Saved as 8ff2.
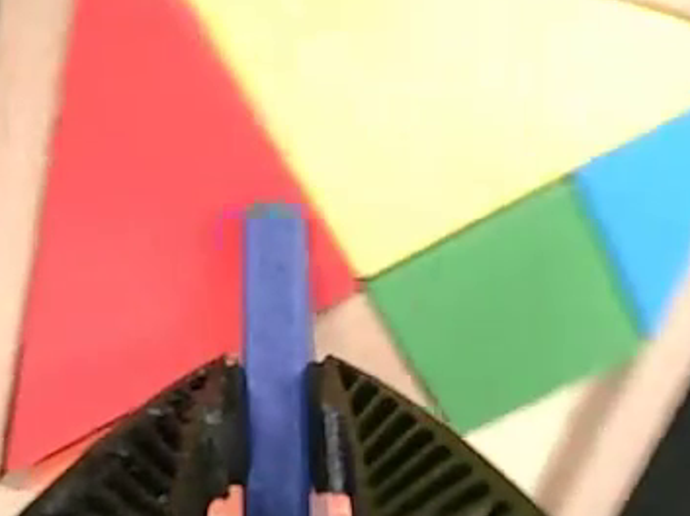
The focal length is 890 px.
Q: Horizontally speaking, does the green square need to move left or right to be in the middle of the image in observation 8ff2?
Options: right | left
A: left
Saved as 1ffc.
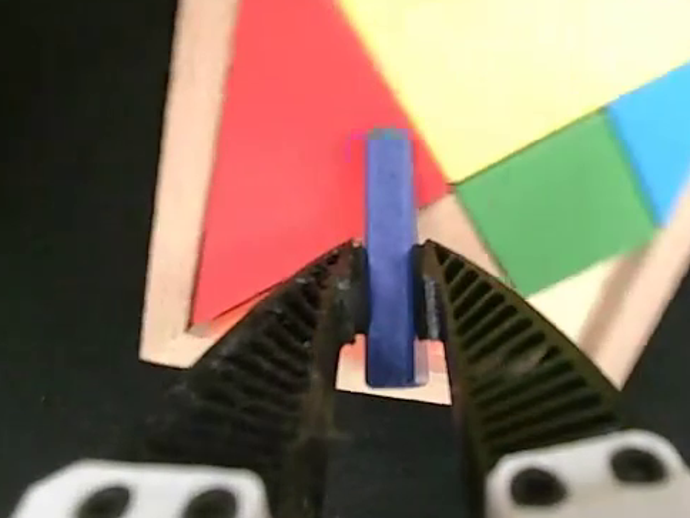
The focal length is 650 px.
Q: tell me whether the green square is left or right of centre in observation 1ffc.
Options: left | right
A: right
